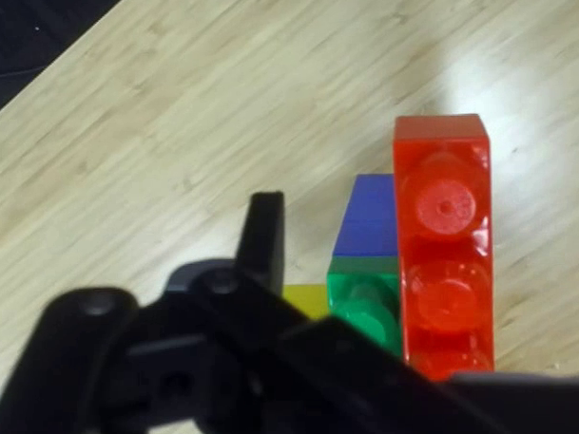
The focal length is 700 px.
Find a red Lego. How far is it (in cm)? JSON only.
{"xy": [442, 147], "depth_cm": 22.1}
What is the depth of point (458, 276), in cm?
22.3
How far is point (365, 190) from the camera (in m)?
0.375
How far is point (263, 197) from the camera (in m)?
0.157
